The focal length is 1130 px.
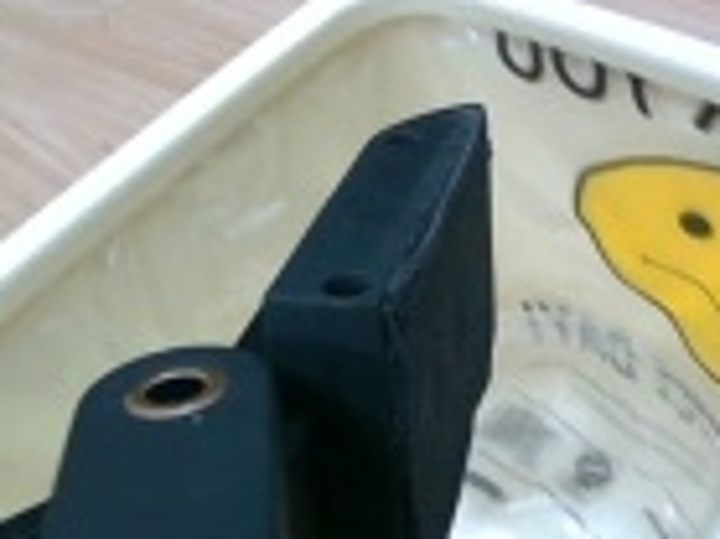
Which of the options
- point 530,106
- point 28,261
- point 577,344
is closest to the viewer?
point 28,261

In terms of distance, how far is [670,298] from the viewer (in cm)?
28.0

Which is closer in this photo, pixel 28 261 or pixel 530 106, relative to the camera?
pixel 28 261

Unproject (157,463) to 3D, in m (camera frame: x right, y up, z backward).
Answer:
(-0.011, -0.011, -0.070)

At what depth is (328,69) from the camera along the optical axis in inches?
10.67

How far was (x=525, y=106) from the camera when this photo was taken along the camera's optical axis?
263 millimetres

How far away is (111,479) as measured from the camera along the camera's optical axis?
0.228 ft

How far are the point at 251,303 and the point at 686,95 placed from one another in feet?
0.38

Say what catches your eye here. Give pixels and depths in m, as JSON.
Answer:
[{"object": "lined white bin", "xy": [613, 417], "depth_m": 0.331}]

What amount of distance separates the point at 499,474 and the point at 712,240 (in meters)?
0.11

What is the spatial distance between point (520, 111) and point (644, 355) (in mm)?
85

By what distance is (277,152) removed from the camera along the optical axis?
27.1 cm

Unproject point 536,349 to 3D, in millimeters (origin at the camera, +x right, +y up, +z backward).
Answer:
(54, -25, -346)

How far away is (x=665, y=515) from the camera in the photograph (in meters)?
0.31

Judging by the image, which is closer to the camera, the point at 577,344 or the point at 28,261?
the point at 28,261

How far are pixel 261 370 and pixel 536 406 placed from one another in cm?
27.3

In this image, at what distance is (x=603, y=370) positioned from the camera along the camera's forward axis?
1.080 ft

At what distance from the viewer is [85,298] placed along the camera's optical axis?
9.96 inches
